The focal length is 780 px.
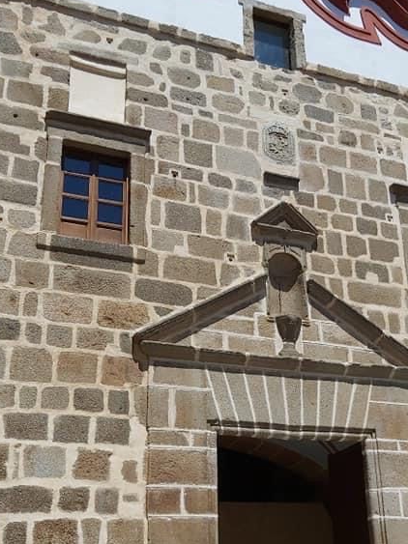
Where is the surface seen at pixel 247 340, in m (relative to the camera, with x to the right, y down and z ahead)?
(0.41, 0.64, 7.20)

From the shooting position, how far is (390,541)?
270 inches

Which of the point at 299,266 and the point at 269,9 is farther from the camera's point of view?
the point at 269,9

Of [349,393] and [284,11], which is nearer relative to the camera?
[349,393]

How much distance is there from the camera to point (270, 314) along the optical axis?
743 centimetres

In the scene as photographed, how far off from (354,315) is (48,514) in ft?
11.5

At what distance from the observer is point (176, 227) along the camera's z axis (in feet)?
24.6

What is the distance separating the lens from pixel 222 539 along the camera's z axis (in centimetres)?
940

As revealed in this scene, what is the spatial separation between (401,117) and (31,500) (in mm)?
6093

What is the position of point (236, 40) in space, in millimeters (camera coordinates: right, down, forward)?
(363, -2515, 8774)

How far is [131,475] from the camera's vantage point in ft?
20.8

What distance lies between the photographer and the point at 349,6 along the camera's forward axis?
982 cm

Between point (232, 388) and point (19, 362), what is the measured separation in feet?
6.07

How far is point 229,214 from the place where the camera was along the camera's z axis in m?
7.81

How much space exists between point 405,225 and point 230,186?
210 cm

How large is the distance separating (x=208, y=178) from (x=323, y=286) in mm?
1570

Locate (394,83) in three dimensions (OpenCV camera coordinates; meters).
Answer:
(2.29, -2.25, 9.46)

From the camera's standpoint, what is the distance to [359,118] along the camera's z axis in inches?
355

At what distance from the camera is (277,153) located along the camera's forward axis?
837 centimetres

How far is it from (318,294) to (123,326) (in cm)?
203
